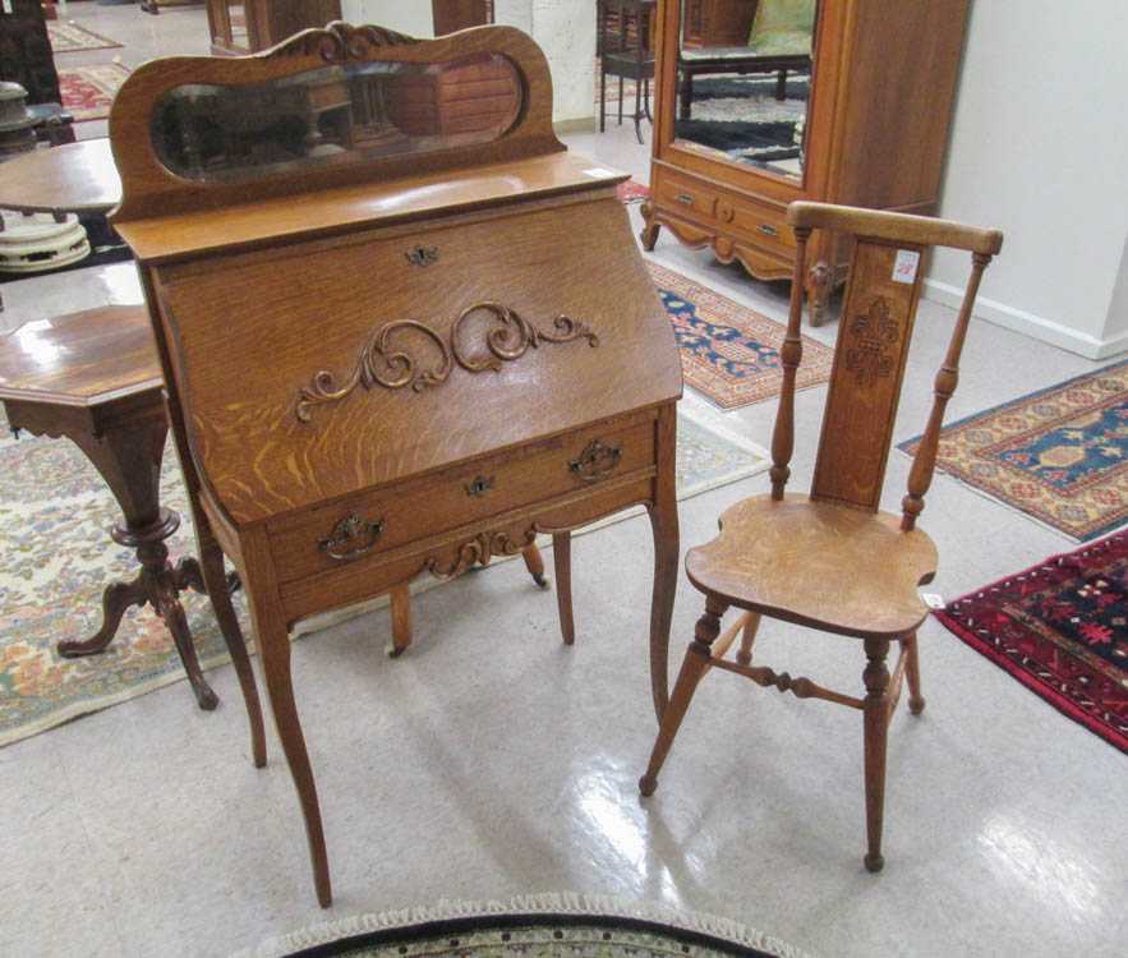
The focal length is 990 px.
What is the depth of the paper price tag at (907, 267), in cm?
170.2
